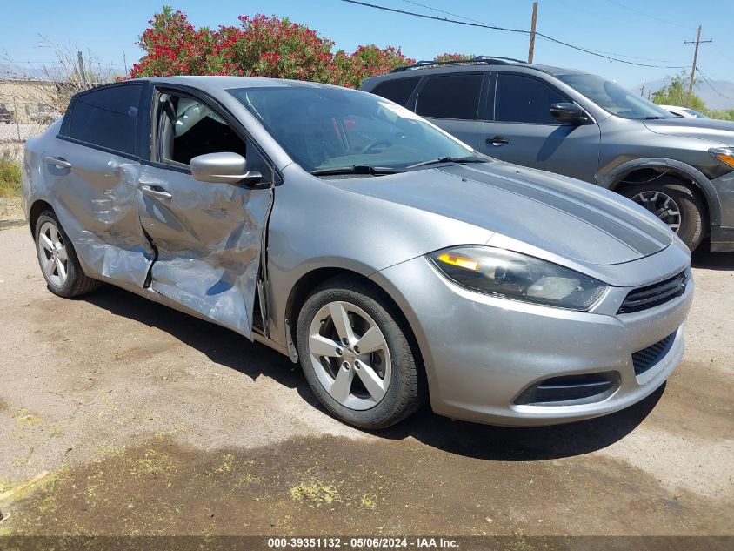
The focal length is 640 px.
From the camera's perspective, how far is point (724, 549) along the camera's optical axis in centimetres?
234

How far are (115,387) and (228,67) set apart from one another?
8.34 meters

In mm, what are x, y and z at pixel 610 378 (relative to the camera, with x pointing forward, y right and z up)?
(2765, 1056, -446)

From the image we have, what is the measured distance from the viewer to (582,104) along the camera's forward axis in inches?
248

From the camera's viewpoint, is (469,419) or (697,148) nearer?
(469,419)

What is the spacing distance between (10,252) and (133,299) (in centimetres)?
269

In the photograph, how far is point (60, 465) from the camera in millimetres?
2911

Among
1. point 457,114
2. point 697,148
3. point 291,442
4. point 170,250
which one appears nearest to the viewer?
point 291,442

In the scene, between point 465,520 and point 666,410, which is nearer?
point 465,520

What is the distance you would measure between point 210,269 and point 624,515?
2.48 metres

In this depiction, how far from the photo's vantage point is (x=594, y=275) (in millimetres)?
2660

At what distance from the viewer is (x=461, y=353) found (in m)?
2.67

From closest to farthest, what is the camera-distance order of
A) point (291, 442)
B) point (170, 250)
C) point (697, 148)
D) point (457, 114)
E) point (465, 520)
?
1. point (465, 520)
2. point (291, 442)
3. point (170, 250)
4. point (697, 148)
5. point (457, 114)

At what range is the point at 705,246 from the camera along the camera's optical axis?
6830 mm

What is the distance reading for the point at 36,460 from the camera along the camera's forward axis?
2956mm

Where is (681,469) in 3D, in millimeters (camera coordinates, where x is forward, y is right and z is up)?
(2864, 1415, -873)

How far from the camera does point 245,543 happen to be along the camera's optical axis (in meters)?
2.39

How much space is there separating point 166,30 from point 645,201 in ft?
28.8

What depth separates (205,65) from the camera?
10822 mm

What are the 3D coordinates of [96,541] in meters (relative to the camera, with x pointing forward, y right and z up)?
(2.40, -1.02, -1.01)

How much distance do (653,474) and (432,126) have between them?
2.63 meters

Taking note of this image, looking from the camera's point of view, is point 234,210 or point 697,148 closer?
point 234,210

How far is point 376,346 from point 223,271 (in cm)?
117
